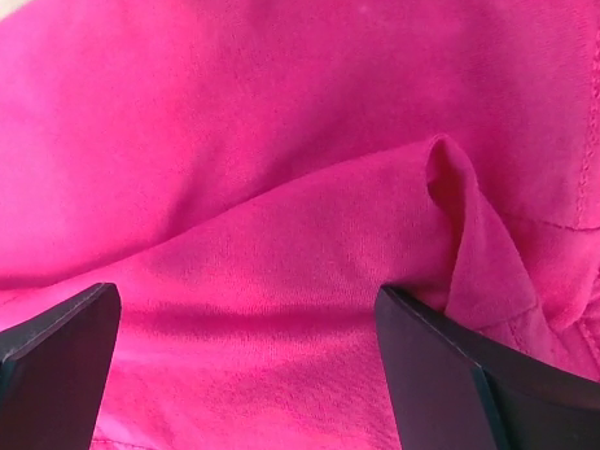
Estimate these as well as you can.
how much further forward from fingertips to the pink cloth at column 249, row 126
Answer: Around 3.6 cm to go.
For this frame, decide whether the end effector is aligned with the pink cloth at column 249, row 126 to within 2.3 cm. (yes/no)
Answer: No
